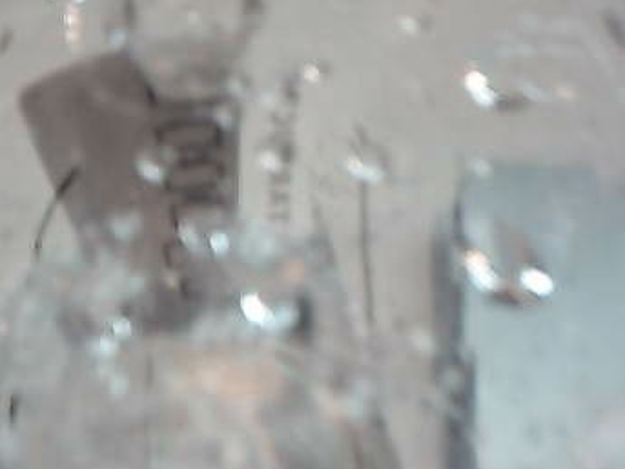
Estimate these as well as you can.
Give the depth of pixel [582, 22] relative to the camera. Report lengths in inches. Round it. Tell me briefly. 10 inches, roughly.
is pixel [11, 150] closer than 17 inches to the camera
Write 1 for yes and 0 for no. 1
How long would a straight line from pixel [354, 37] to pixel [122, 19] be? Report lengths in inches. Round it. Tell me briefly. approx 3 inches
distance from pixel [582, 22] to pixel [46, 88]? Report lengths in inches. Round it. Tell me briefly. 6 inches
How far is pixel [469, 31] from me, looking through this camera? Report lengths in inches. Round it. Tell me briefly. Estimated at 10 inches.
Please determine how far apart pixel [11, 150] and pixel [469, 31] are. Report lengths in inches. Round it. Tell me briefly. Close to 5 inches.
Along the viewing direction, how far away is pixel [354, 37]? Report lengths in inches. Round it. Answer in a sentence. I'd estimate 10 inches.
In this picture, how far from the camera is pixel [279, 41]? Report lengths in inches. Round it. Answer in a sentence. Its depth is about 10 inches.
